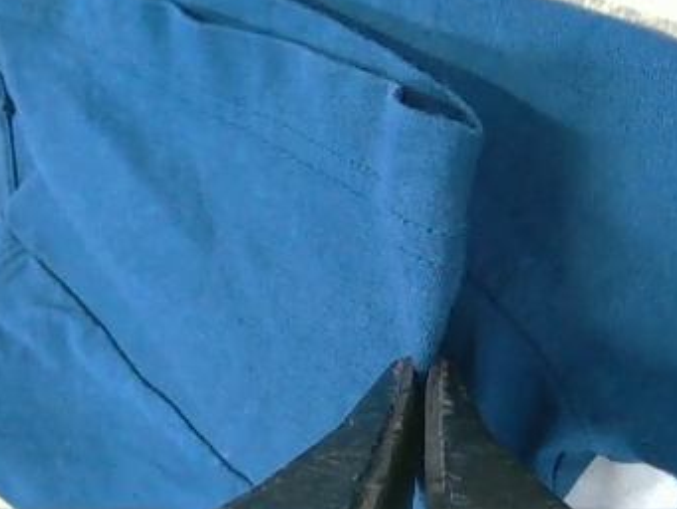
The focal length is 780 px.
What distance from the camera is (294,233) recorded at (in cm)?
18.3

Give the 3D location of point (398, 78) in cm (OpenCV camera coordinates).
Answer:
(1.2, -3.6, 16.1)

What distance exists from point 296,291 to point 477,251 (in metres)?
0.047

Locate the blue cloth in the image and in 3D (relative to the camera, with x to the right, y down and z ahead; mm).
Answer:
(296, 205), at (-9, -11, 182)

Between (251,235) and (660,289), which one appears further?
(251,235)

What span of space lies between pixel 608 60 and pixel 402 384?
0.070 metres

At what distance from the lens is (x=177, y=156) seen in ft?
0.659

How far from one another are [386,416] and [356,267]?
2.56 inches

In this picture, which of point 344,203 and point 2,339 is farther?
point 2,339

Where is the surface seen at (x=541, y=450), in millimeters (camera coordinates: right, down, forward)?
(42, 40, 156)

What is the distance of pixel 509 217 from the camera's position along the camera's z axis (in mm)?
156

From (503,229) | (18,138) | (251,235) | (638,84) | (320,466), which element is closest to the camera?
(320,466)

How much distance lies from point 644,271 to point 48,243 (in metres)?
0.190

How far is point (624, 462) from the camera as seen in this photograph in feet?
0.504

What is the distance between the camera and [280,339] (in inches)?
7.55

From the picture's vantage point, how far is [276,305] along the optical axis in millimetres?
190

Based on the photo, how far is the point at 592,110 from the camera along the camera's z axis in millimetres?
142

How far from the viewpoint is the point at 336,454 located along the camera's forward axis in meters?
0.098
